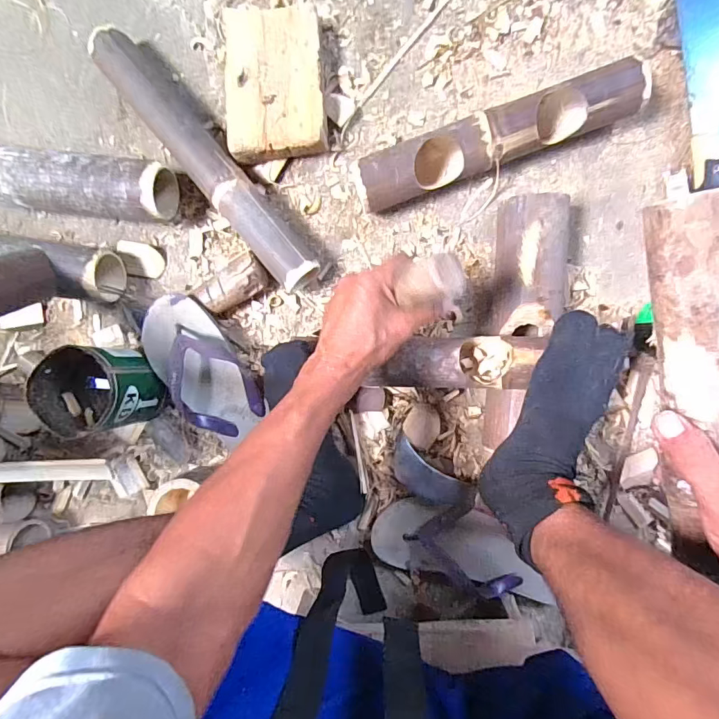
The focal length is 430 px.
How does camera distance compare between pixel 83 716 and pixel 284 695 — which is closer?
pixel 83 716

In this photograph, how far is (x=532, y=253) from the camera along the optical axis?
1.543ft

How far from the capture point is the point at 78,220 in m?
0.572

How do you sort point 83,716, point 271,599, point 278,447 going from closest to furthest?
point 83,716 < point 278,447 < point 271,599

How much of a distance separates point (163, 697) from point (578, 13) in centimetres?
72.3

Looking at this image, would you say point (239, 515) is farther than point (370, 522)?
No

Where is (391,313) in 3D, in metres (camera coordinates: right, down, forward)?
(0.029, -0.042, 0.397)

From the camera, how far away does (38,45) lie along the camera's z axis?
550mm

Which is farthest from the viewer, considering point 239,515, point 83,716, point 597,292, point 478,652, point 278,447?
point 597,292

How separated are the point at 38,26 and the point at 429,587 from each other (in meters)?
0.879

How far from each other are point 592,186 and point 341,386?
40.0cm

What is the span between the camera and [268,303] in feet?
1.840

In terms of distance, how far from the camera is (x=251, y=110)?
0.495 metres

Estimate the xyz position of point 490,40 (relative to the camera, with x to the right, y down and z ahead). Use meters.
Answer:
(0.155, -0.377, 0.508)

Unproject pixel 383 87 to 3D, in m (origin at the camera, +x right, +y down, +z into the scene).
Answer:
(0.029, -0.331, 0.523)

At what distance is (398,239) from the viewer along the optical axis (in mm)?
539

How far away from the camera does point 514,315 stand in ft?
1.587

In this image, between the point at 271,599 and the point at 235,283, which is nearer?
the point at 235,283

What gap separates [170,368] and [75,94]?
0.381m

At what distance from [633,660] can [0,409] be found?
747 mm

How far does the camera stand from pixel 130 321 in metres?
0.579

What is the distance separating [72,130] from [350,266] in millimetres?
408

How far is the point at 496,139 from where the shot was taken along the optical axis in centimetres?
46.4
